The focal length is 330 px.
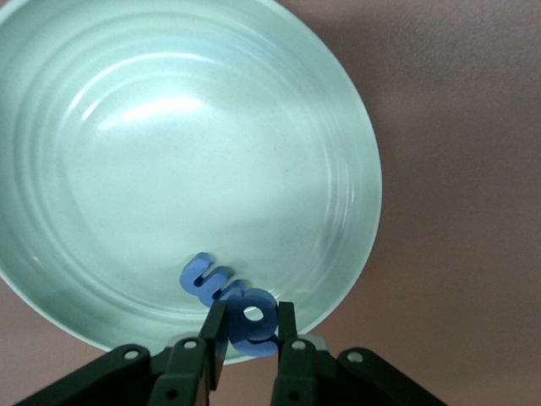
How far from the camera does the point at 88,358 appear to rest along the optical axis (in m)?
0.227

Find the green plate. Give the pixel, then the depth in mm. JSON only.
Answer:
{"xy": [169, 152], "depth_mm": 168}

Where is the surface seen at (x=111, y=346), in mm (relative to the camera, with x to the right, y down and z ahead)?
(-94, 81, 188)

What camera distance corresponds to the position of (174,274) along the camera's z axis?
0.636 feet

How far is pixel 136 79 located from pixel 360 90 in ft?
0.353

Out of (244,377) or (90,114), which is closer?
(90,114)

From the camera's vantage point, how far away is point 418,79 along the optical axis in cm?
15.8

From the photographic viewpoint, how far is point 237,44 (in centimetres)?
14.3

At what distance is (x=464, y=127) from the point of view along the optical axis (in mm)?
166

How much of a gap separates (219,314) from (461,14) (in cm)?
17.3

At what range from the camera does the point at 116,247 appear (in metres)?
0.188

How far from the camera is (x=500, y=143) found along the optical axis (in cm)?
16.9

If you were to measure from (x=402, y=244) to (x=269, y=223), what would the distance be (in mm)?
80

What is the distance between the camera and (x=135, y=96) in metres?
0.158

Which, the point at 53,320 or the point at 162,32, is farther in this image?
the point at 53,320

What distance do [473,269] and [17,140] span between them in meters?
0.260

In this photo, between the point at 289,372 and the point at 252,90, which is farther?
the point at 252,90

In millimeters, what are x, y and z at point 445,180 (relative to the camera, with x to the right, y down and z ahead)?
(93, -14, 177)
